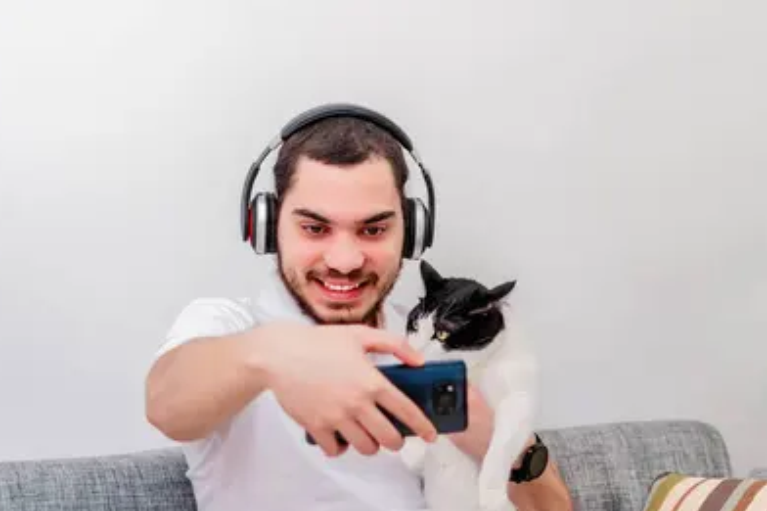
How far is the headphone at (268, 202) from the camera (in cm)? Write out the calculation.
Opposite edges: (241, 191), (435, 191)
Actual size across the line of sight ≈ 24.5 cm
Size in pixels = 435 - 241 = 194 px
Focal length ≈ 1430 px
Distance from the camera = focal length · actual size / size in pixels = 1430 · 24.5 / 194 = 180.6 cm
